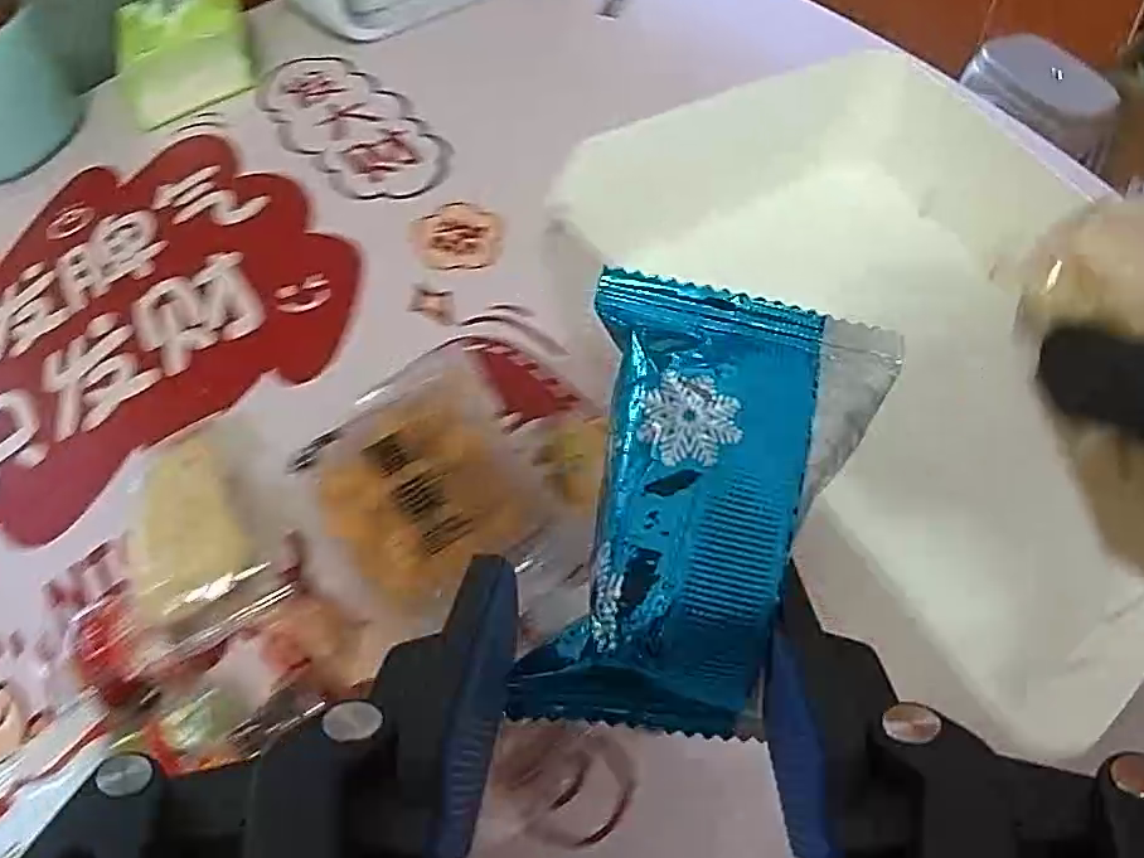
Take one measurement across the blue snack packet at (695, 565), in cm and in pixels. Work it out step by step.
Actual span ≈ 6.1 cm
Endpoints: (659, 732), (754, 296)
Apparent span = √((754 - 659)² + (732 - 296)²) = 446 px
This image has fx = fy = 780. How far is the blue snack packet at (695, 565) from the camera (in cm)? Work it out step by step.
Depth = focal length × actual span / apparent span = 780 × 6.1 / 446 = 10.7 cm
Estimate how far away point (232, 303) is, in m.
0.394
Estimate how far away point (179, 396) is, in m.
0.356
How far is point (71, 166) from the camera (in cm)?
47.2
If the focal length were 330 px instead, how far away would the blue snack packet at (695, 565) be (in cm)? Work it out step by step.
Depth = focal length × actual span / apparent span = 330 × 6.1 / 446 = 4.5 cm
